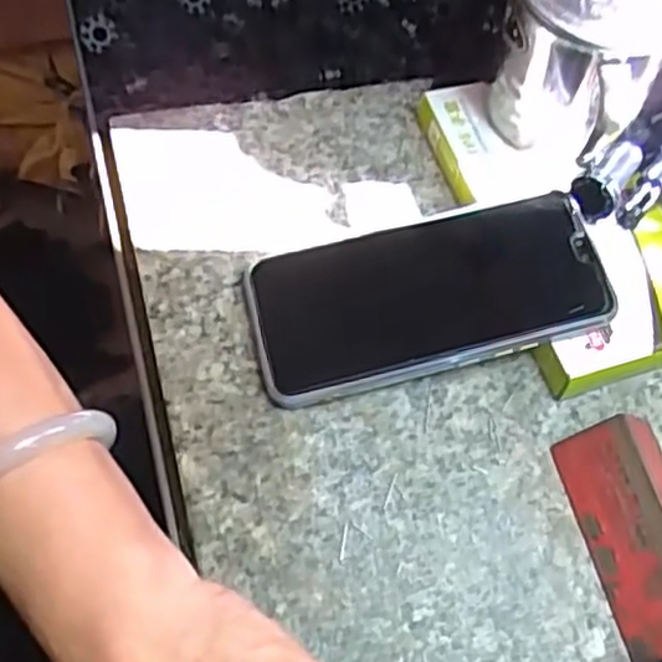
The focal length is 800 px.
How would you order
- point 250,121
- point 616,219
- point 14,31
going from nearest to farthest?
1. point 616,219
2. point 250,121
3. point 14,31

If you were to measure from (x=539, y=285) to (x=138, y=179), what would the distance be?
20.4 cm

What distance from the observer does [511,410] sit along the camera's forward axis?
1.177ft

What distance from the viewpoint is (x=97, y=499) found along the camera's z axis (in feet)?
0.960

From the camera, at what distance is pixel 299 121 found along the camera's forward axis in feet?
1.435

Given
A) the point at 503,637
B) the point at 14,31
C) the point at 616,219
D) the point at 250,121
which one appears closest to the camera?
the point at 503,637

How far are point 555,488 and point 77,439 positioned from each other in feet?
0.644

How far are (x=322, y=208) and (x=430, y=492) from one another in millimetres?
156

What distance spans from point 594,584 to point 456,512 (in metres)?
0.064

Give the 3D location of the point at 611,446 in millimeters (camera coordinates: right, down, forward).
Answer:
(119, 49, 328)

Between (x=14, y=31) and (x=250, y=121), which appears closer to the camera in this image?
(x=250, y=121)

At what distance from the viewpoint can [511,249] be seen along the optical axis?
1.190 feet

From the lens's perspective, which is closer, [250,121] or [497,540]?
[497,540]

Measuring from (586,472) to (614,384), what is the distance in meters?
0.055

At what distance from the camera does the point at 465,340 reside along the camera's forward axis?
13.58 inches

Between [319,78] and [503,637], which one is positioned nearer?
[503,637]

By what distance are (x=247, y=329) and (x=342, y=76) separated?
6.99 inches

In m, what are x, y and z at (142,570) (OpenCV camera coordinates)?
(-0.066, 0.084, 0.282)

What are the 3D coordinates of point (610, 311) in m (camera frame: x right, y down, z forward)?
(0.124, -0.009, 0.346)

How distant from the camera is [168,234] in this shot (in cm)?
39.2

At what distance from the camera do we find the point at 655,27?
1.138 ft

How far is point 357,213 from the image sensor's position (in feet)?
1.345

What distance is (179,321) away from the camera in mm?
370
